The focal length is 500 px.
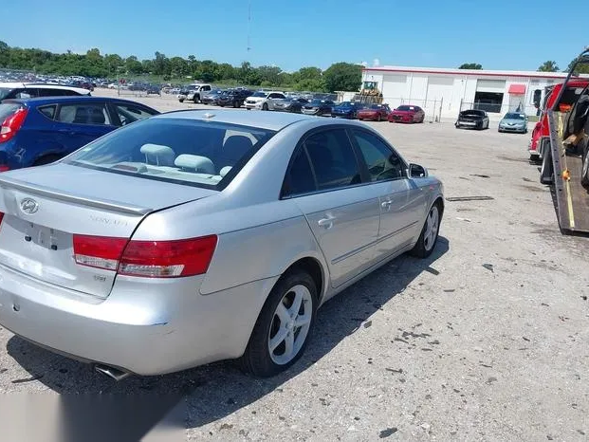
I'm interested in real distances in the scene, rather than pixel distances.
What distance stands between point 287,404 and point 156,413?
0.75m

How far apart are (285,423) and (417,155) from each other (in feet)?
52.1

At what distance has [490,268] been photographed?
5.74 metres

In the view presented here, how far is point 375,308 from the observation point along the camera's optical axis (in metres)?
4.42

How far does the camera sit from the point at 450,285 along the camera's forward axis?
16.9 ft

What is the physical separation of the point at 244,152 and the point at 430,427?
77.5 inches

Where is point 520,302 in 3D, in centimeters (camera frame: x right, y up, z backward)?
(216, -78, -481)

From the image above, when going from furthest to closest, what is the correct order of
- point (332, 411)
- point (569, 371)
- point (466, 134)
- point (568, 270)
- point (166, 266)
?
point (466, 134) → point (568, 270) → point (569, 371) → point (332, 411) → point (166, 266)

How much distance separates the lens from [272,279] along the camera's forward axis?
2.92 meters

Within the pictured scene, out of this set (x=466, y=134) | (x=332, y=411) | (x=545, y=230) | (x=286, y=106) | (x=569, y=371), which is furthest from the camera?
(x=286, y=106)

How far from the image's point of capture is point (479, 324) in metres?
4.27

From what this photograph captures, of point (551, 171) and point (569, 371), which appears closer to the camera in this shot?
point (569, 371)

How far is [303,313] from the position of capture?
136 inches

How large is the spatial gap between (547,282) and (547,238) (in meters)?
2.04

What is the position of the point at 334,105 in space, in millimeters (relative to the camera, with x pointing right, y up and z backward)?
(3387, 9805, -42760)

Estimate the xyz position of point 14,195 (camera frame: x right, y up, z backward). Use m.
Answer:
(-1.53, 0.14, -2.75)

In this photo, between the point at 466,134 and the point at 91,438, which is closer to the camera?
the point at 91,438

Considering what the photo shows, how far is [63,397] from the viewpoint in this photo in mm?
2893

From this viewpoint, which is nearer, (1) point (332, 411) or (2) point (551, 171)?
(1) point (332, 411)

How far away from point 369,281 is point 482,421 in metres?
2.21

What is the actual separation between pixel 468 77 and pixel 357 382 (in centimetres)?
7289

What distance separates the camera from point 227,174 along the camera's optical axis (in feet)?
9.74

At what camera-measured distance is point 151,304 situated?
2.39 metres
